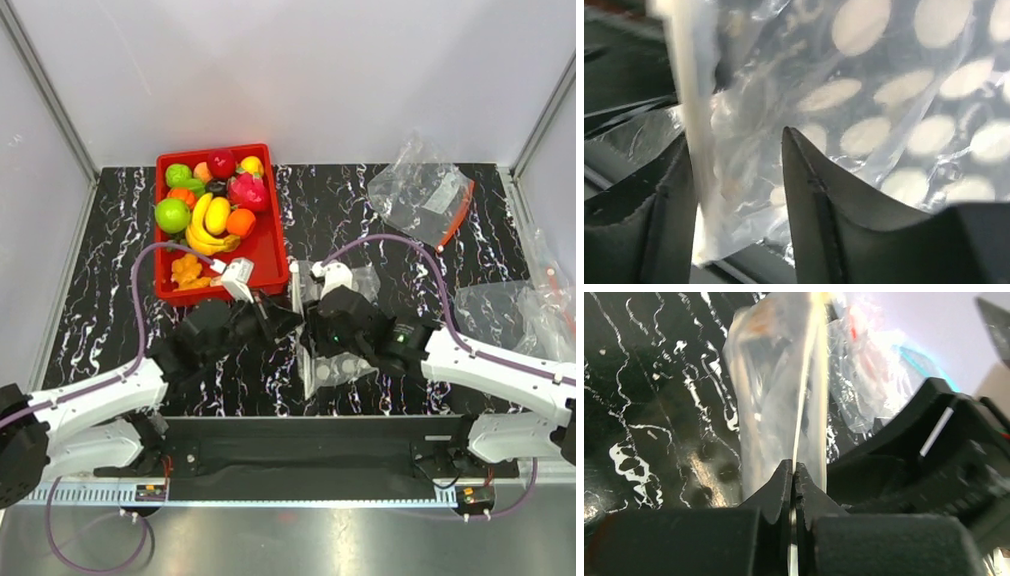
Q1. How far forward along the gripper's axis does the zip-top bag at x=905, y=19 sit relative to the gripper's fingertips?
A1. approximately 0.117 m

Q2. pointing line of jaws within 0.05 m of the zip-top bag at x=905, y=19
A2. no

